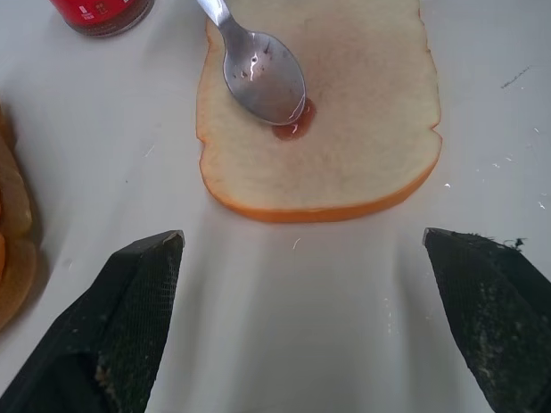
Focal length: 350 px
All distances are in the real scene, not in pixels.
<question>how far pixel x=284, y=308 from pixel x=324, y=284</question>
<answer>17 mm</answer>
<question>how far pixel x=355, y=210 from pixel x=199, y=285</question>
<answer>68 mm</answer>
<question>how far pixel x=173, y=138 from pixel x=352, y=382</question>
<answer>132 mm</answer>
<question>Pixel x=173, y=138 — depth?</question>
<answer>174 mm</answer>
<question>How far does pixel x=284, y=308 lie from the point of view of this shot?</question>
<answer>132 mm</answer>
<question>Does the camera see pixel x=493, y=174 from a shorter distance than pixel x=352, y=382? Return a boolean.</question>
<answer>False</answer>
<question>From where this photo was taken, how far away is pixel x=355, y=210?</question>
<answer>134 mm</answer>
